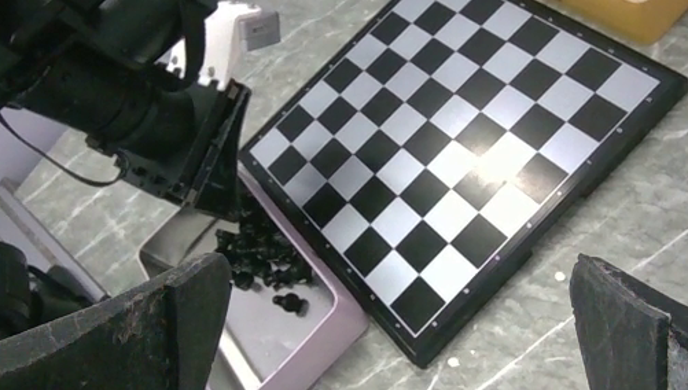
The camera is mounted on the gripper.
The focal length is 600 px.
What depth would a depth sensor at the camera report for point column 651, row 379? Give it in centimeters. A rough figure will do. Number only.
9

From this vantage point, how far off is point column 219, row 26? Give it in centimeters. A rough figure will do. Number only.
43

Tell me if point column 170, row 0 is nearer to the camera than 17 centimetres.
no

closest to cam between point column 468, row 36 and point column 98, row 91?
point column 98, row 91

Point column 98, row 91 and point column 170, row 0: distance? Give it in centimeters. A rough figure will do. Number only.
7

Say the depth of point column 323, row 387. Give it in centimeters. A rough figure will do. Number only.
45

